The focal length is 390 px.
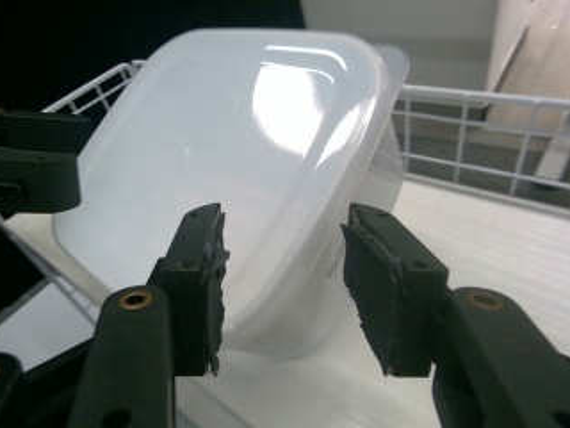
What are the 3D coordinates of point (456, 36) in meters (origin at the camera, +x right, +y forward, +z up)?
(0.621, 1.456, 0.645)

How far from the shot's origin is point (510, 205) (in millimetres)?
191

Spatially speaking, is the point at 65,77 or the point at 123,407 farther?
the point at 65,77

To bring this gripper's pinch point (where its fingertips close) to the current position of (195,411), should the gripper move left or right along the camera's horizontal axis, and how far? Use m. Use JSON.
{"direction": "left", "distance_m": 0.078}

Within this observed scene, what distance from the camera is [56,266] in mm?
219

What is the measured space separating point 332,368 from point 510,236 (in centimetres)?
10.0

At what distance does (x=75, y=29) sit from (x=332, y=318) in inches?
45.47

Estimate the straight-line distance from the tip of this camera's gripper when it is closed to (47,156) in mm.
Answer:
101

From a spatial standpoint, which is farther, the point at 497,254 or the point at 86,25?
the point at 86,25

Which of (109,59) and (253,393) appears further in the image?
(109,59)

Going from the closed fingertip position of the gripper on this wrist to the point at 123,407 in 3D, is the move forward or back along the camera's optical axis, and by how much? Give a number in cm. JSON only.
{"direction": "back", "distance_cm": 6.8}

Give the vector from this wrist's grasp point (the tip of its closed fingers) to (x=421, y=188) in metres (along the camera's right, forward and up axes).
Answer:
(0.072, 0.098, 0.020)

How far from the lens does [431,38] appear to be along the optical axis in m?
1.497

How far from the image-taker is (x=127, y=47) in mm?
1128

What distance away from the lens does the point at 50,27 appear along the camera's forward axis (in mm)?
946

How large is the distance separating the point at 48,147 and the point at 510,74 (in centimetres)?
201.9

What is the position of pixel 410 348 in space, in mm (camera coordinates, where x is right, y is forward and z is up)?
(22, 70, -24)

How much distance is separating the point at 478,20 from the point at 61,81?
137.4 centimetres

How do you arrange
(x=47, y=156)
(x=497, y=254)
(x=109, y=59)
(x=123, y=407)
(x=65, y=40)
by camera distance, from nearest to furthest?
(x=123, y=407)
(x=47, y=156)
(x=497, y=254)
(x=65, y=40)
(x=109, y=59)

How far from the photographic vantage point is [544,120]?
5.255 ft

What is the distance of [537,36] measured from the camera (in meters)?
1.962

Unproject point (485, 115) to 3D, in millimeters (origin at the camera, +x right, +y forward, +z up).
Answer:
(783, 1586, 389)

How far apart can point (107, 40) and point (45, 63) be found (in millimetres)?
193

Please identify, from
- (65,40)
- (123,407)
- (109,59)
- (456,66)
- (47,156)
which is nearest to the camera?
(123,407)

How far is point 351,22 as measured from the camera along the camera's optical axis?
159.9 centimetres

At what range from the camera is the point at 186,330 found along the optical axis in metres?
0.070

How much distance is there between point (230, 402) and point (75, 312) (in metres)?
0.395
